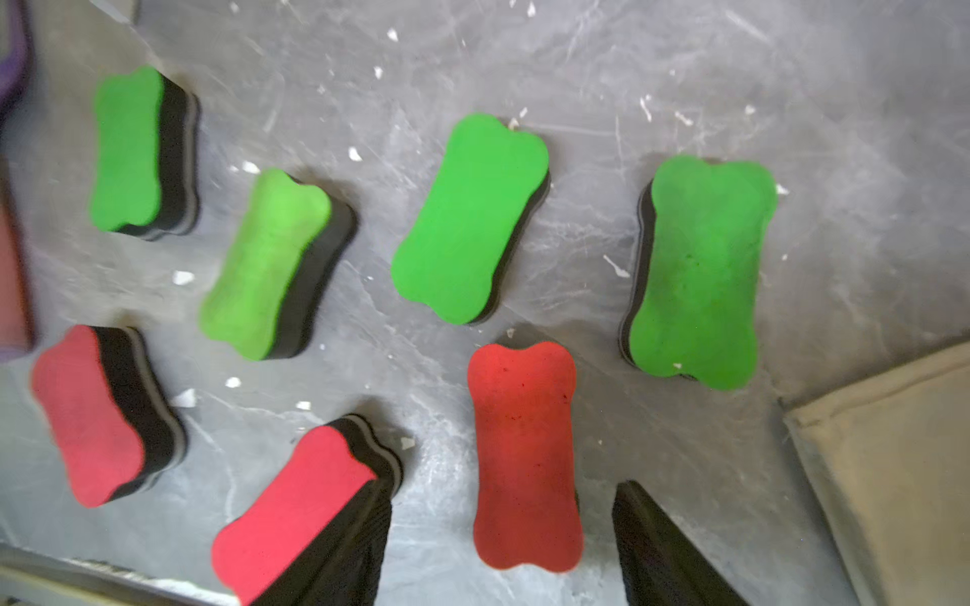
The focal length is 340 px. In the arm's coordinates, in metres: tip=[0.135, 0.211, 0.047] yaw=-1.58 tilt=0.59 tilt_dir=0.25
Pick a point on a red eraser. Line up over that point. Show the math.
Red eraser: pixel (520, 384)
Where the gripper would land: (508, 470)
Offset right in the picture: about 0.004 m
Offset up in the picture: about 0.028 m
Picture right, in the arm's axes = (cos(yaw), sin(yaw)) = (cos(-1.58), sin(-1.58)) = (-0.009, -1.000)
Picture up, in the arm's axes = (-sin(yaw), cos(yaw)) = (1.000, -0.009)
Move = offset right * picture right + offset up * picture up = 0.004 * (-0.009, -1.000) + 0.028 * (1.000, -0.009) = (0.028, -0.004) m
Goal = tip + move = (0.135, 0.211) + (0.028, -0.004) = (0.163, 0.207) m
Distance to move = sqrt(0.028^2 + (-0.004)^2) = 0.028 m
Lined up to begin with (within 0.02 m)? 0.028 >= 0.02, so no
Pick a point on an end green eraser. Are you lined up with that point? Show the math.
End green eraser: pixel (298, 228)
Where the gripper would land: (508, 470)
Offset right in the picture: about -0.084 m
Offset up in the picture: about 0.082 m
Picture right, in the arm's axes = (cos(yaw), sin(yaw)) = (cos(-1.58), sin(-1.58)) = (-0.009, -1.000)
Picture up, in the arm's axes = (-sin(yaw), cos(yaw)) = (1.000, -0.009)
Move = offset right * picture right + offset up * picture up = -0.084 * (-0.009, -1.000) + 0.082 * (1.000, -0.009) = (0.083, 0.083) m
Goal = tip + move = (0.135, 0.211) + (0.083, 0.083) = (0.218, 0.294) m
Distance to move = sqrt(0.083^2 + 0.083^2) = 0.117 m
Lined up (within 0.02 m)? 0.117 >= 0.02, so no
